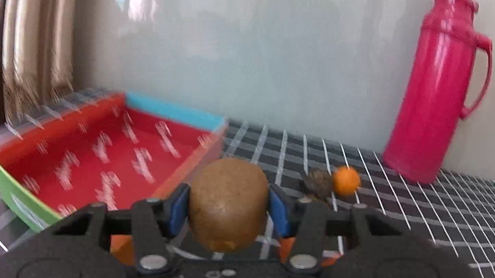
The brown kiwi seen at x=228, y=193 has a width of 3.7 cm.
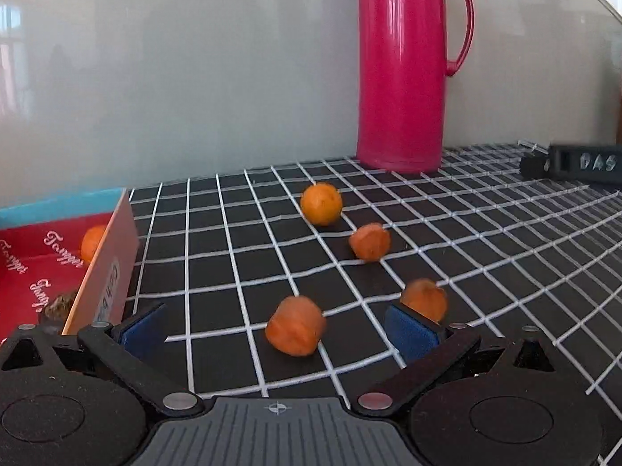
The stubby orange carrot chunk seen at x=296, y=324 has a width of 2.8 cm.
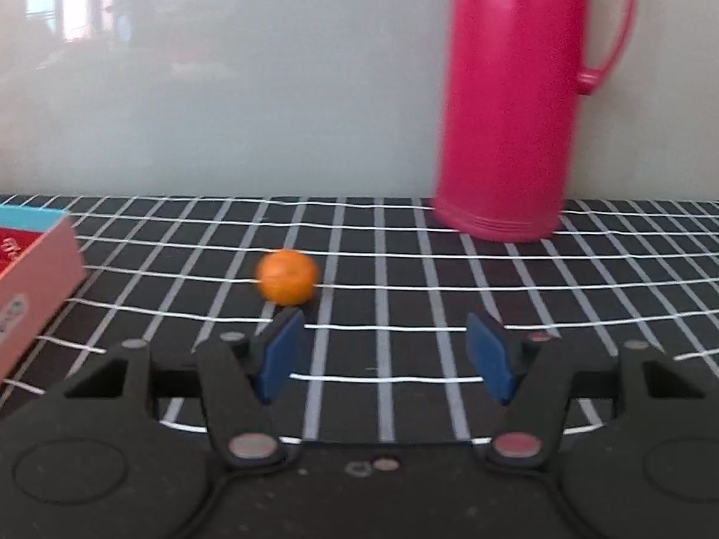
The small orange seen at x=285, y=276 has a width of 4.1 cm.
